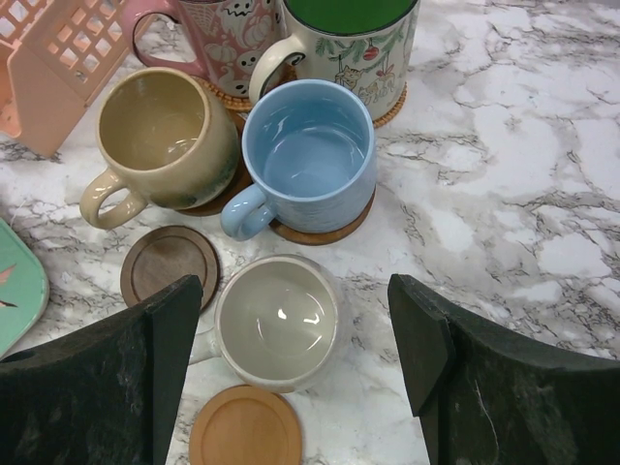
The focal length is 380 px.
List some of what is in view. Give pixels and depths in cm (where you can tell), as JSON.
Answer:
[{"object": "brown coaster", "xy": [329, 236], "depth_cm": 33.2}, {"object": "cream cup", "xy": [276, 321], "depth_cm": 31.4}, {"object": "bare dark coaster", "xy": [170, 276]}]

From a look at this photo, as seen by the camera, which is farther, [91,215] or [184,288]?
[91,215]

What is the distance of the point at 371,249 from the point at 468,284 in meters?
0.087

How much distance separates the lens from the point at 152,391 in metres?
0.101

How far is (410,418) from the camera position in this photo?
30.1 cm

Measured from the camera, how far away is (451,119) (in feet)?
1.189

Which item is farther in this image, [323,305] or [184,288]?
[323,305]

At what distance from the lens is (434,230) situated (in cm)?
33.7

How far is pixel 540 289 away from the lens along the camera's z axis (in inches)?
12.56

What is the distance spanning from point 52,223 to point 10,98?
0.497 ft

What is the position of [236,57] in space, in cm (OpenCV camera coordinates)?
(-6.1, -14.5, 31.1)

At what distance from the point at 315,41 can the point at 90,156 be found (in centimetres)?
25.5

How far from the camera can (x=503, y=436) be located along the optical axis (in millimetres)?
68

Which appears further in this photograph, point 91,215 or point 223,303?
point 91,215

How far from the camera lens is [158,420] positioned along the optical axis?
0.105m

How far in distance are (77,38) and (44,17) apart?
40 millimetres

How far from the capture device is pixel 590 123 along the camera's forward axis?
1.159 feet

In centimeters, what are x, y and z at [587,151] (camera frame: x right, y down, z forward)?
(25.4, -7.6, 34.7)
